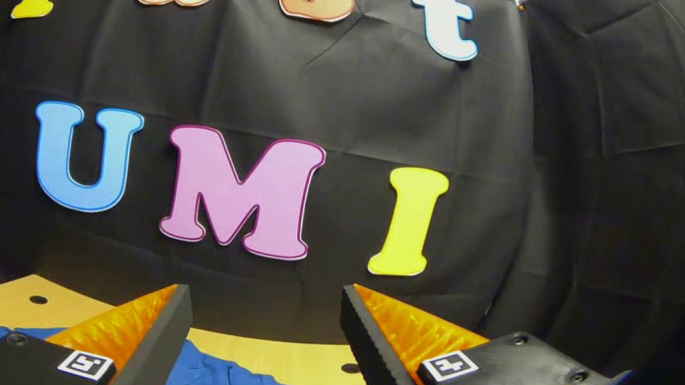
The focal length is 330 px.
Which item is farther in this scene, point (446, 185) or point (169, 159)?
point (446, 185)

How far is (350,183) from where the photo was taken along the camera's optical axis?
2.395 ft

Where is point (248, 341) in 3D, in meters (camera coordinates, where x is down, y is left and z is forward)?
(0.471, 0.223, 0.762)

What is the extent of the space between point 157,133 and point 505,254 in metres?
1.027

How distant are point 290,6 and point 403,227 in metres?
0.676

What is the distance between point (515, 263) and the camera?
87.1 cm

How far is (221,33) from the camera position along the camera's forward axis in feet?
2.017

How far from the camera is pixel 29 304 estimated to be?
49.2 centimetres

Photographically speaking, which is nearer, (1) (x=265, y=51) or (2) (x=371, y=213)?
(1) (x=265, y=51)

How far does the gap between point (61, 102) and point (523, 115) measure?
4.310 ft

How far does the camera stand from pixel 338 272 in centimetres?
76.2

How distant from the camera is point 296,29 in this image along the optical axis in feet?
2.173

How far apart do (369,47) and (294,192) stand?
0.434m

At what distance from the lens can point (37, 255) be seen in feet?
1.981

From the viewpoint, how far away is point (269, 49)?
64.6cm

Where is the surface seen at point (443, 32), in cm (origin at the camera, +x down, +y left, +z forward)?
(-48.1, -31.1, 76.4)

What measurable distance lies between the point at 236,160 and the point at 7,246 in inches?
33.27

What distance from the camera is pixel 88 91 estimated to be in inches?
22.21

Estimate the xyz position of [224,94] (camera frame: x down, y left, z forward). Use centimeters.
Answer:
(-24.7, 25.7, 64.3)

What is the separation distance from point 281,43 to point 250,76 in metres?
0.120

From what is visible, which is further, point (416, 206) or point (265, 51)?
point (416, 206)
